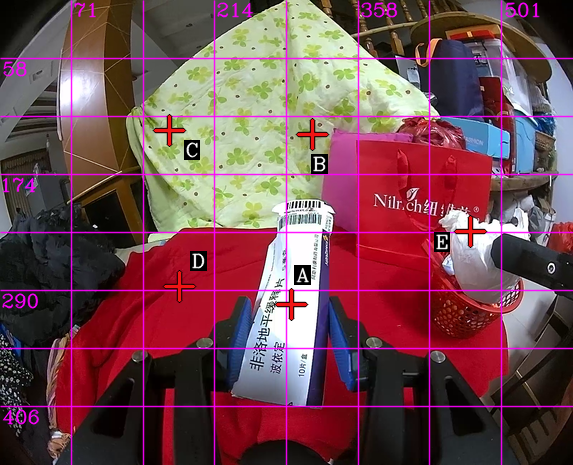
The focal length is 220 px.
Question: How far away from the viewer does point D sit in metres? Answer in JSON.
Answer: {"result_m": 0.649}

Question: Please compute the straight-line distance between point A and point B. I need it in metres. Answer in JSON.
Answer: {"result_m": 0.947}

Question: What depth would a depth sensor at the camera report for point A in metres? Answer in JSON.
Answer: {"result_m": 0.108}

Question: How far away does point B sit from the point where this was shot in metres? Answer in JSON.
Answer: {"result_m": 0.890}

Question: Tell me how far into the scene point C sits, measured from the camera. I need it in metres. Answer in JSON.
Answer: {"result_m": 0.917}

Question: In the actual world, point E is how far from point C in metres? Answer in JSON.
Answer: {"result_m": 1.240}

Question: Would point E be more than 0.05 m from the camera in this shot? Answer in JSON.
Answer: {"result": true}

